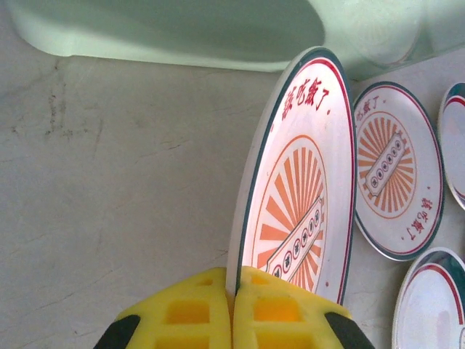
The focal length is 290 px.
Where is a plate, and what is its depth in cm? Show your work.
Location: (399, 176)
Endpoints: (398, 85), (400, 259)
Size in pixels = sqrt((400 - 398)^2 + (259 - 85)^2) = 174 px
Physical size: about 18.0 cm
Depth = focal length * physical size / size in pixels = 290 * 18.0 / 174 = 30.0 cm
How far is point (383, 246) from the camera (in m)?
0.267
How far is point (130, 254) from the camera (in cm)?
16.5
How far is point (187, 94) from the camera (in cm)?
19.4
